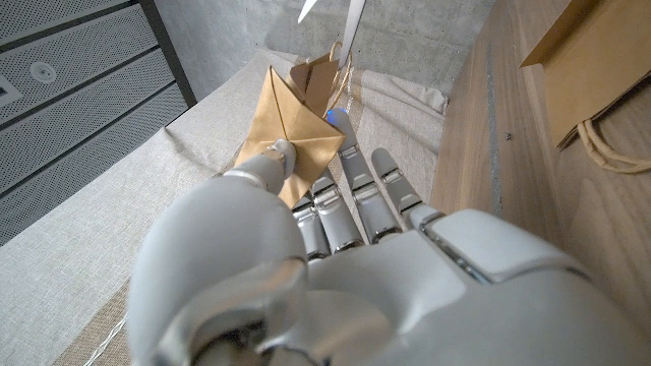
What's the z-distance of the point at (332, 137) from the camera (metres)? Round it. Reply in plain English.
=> From the viewpoint of this photo, the point at (332, 137) is 0.11 metres away.
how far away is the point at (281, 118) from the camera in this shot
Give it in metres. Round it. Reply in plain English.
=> The estimated depth of the point at (281, 118) from the camera is 0.12 metres.
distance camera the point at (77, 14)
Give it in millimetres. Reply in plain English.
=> Seen from the camera, the point at (77, 14) lies at a depth of 960 millimetres.
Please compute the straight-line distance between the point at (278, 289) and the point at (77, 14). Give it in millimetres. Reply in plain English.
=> The actual distance between the point at (278, 289) and the point at (77, 14) is close to 1534 millimetres.
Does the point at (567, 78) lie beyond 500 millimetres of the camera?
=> nope
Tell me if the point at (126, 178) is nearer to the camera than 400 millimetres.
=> nope
